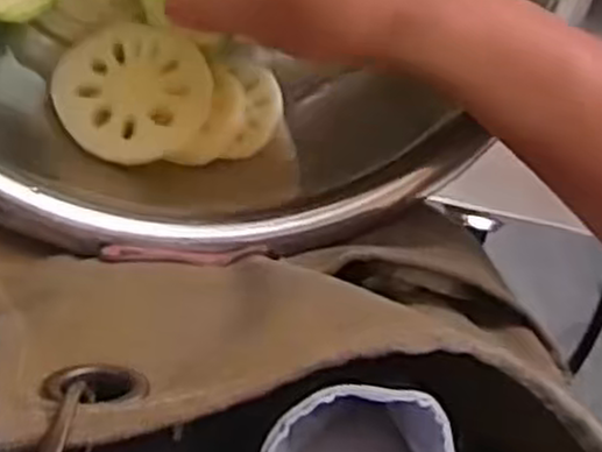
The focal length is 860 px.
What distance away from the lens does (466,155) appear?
1.244ft

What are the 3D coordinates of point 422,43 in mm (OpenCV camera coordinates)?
(45, -69, 324)

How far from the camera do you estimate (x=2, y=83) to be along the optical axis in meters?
0.407

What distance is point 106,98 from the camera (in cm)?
40.0

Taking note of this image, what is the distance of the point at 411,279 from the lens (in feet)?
1.124

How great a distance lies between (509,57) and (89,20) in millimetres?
211

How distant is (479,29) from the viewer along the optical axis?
1.044 feet

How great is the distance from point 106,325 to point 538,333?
0.158 m

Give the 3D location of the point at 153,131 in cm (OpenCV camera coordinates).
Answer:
(-7.0, -4.5, 40.0)

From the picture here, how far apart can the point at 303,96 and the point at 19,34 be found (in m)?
0.152

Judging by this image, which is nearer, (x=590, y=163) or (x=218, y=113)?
(x=590, y=163)

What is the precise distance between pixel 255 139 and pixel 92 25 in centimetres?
10.1

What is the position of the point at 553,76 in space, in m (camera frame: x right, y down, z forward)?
(0.088, -0.054, 0.314)

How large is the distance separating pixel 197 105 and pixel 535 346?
183 millimetres

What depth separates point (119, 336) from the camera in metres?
0.253

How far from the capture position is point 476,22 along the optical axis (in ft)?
1.043

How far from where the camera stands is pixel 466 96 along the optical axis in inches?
12.99

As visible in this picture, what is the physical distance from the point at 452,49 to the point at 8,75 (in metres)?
0.219

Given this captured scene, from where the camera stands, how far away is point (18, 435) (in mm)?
198
